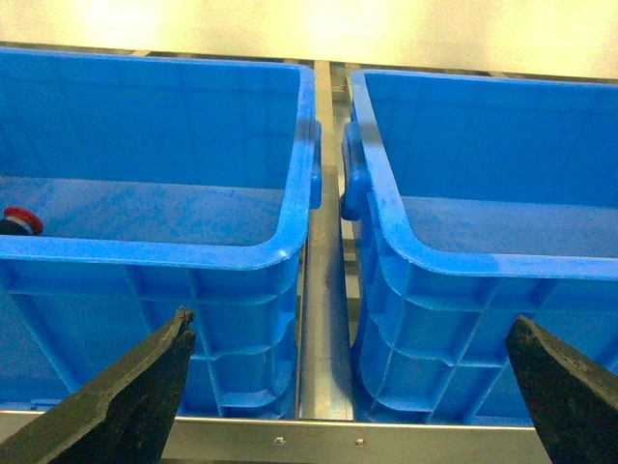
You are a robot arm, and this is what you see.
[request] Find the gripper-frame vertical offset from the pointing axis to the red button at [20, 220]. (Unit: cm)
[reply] Down: 10.9cm
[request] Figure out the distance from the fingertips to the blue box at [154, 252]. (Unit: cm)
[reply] 10.7cm
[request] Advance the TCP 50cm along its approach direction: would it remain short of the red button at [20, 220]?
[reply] No
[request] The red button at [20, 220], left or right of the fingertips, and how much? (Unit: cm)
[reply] Left: 31.3cm
